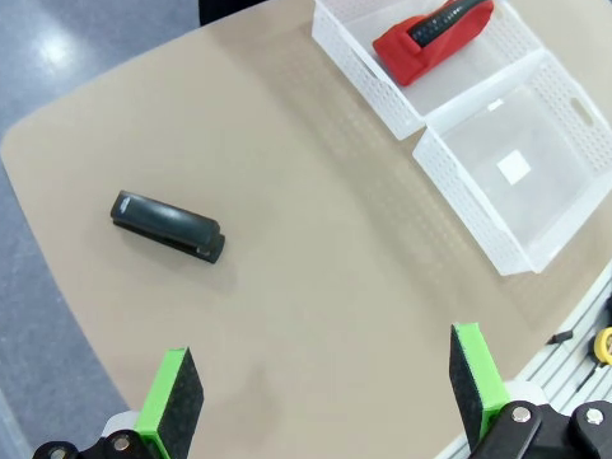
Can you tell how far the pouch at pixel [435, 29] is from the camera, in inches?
Approx. 20.3 inches.
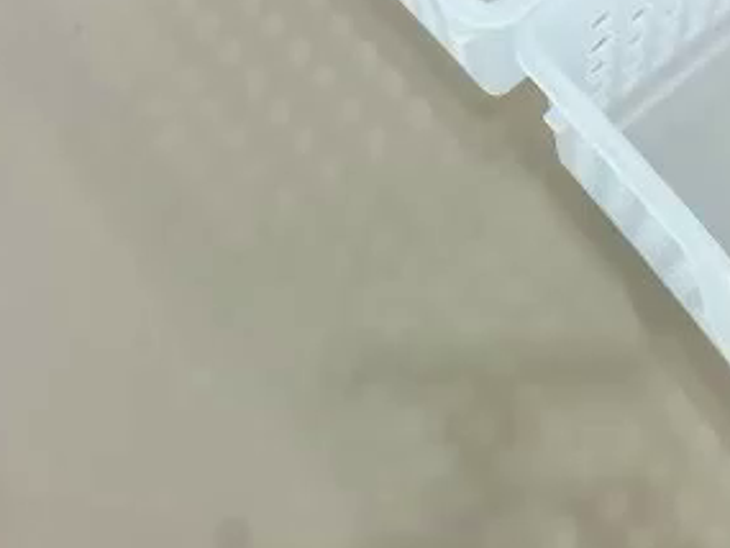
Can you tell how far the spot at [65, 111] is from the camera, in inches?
Approx. 10.8 inches.
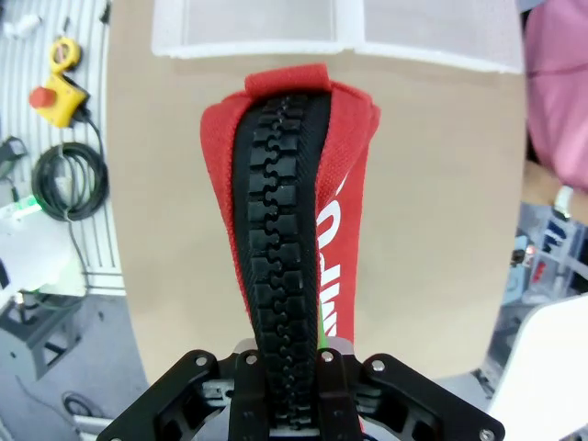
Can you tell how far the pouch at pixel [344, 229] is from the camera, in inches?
Approx. 5.3 inches.
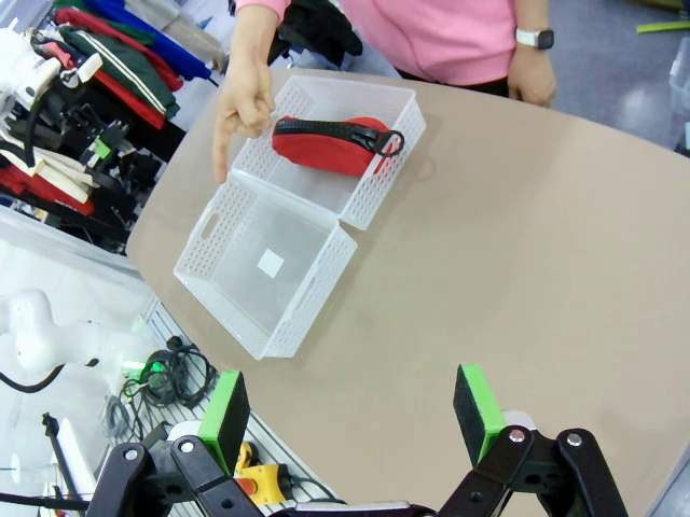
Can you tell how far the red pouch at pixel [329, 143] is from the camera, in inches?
Approx. 22.2 inches.
